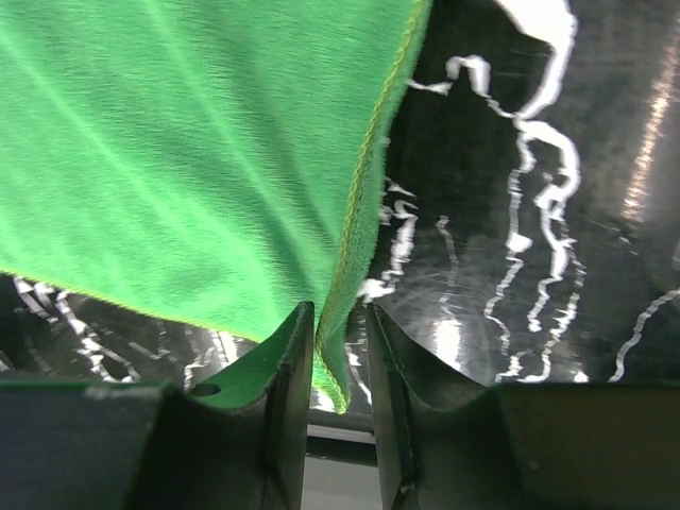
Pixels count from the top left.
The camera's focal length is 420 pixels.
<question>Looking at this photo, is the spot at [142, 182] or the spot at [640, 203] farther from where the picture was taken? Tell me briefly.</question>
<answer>the spot at [142, 182]</answer>
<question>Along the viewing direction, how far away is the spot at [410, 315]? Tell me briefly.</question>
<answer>It's about 17.0cm away.</answer>
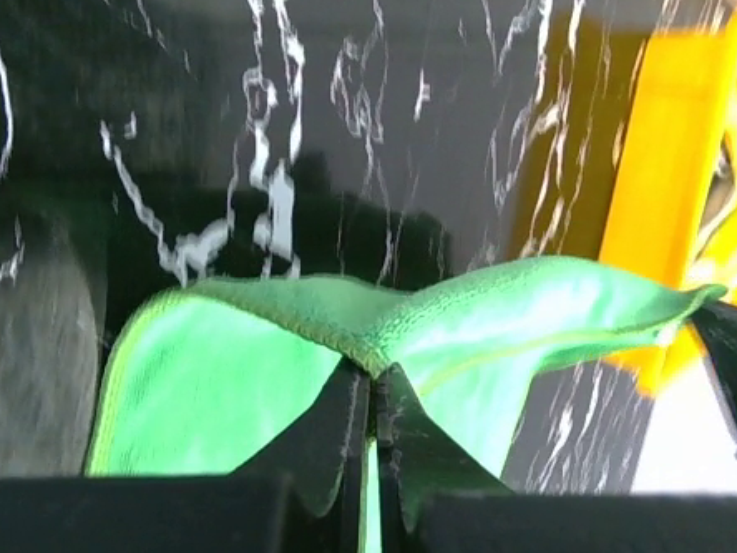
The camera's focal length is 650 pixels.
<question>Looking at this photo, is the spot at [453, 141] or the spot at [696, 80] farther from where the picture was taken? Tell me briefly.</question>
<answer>the spot at [696, 80]</answer>
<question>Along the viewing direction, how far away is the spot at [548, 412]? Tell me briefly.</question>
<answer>It's about 46.6cm away.</answer>
